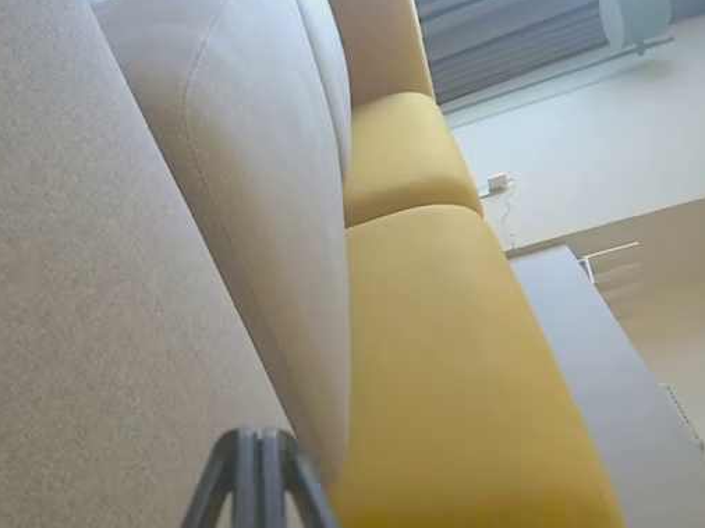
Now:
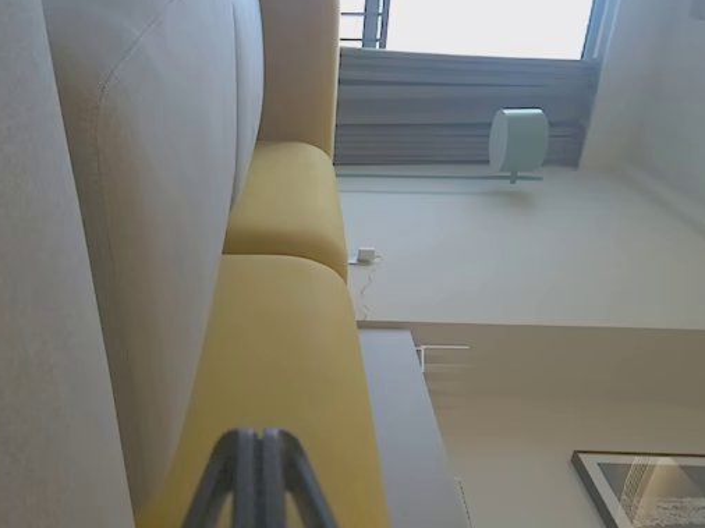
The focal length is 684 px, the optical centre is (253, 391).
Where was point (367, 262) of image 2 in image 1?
[500, 189]
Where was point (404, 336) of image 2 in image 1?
[562, 252]
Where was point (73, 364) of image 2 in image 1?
[218, 349]
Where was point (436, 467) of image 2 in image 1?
[634, 377]
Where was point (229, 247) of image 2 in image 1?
[350, 216]
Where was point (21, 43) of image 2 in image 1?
[91, 69]
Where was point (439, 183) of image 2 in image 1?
[557, 83]
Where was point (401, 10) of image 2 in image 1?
out of view
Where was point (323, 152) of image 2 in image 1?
[424, 94]
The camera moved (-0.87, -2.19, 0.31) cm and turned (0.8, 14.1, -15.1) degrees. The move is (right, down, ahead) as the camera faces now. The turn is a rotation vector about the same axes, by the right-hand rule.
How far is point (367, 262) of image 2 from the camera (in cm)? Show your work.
In image 1: (500, 189)
Lens distortion: small
Corrected for the turn = (500, 189) rotated by (-0.8, -14.1, 15.1) degrees = (362, 257)
Parallax in x = 362 - 367 = -5 px, too small to triangulate
Estimated depth ≈ 257.2 cm
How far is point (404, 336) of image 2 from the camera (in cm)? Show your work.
In image 1: (562, 252)
Lens distortion: small
Corrected for the turn = (562, 252) rotated by (-0.8, -14.1, 15.1) degrees = (399, 330)
Parallax in y = 330 - 336 = -6 px, too small to triangulate
Estimated depth ≈ 211.4 cm
